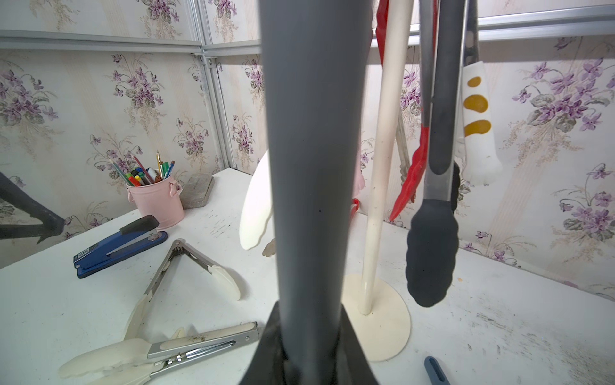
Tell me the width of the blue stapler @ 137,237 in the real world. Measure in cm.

5.4 cm

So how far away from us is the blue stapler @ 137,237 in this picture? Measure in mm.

467 mm

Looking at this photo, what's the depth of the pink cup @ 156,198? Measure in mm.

507 mm

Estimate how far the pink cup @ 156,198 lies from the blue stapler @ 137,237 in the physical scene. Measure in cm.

8.8 cm

